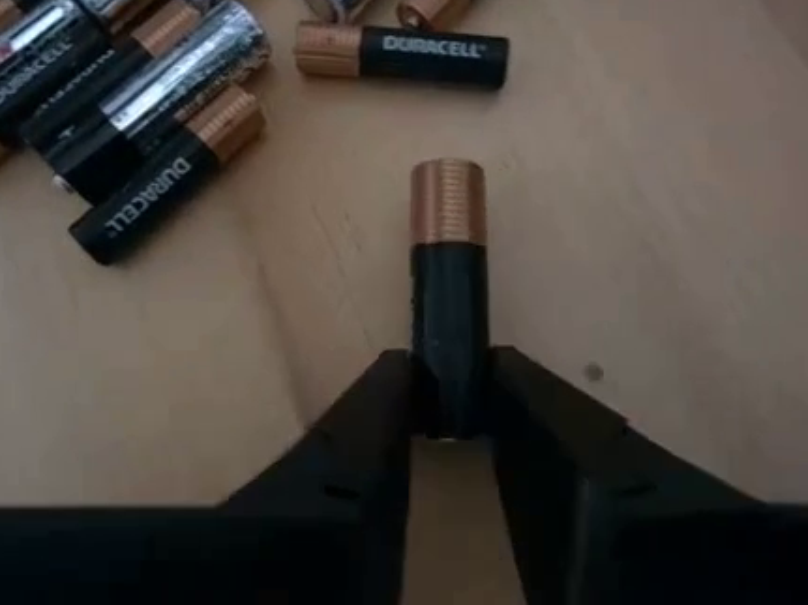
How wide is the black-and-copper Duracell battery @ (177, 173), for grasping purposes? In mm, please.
10mm
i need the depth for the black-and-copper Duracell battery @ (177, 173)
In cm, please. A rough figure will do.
12cm
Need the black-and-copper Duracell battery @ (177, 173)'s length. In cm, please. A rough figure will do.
4cm
